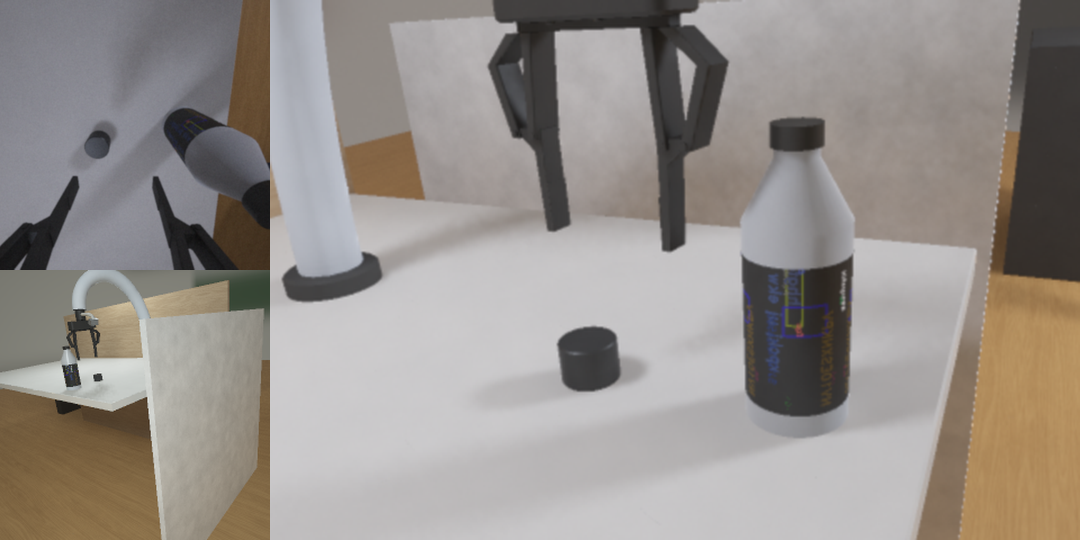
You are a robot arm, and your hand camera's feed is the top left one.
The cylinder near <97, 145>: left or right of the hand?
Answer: Left.
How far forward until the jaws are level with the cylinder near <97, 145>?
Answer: About 81 mm.
